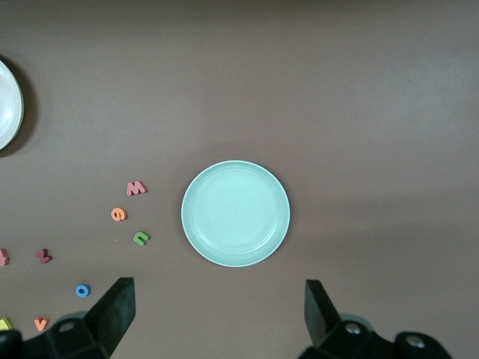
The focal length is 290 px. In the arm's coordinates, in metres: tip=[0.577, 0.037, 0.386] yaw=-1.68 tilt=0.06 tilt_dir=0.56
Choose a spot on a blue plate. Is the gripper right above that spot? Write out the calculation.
Blue plate: at (235, 209)
Spot straight below the gripper: (241, 198)
Error right in the image ~ -0.012 m
Error up in the image ~ -0.021 m
Image right, in the arm's axes = (cos(yaw), sin(yaw)) = (cos(-1.68), sin(-1.68)) = (-0.109, -0.994)
Image up, in the arm's axes = (-sin(yaw), cos(yaw)) = (0.994, -0.109)
Move = error right * image right + error up * image up = -0.012 * (-0.109, -0.994) + (-0.021) * (0.994, -0.109) = (-0.020, 0.014) m
Goal = tip + move = (0.577, 0.037) + (-0.020, 0.014) = (0.557, 0.051) m
Length of the move = sqrt((-0.020)**2 + 0.014**2) = 0.024 m
Lined up (within 0.02 m)? 0.024 >= 0.02, so no
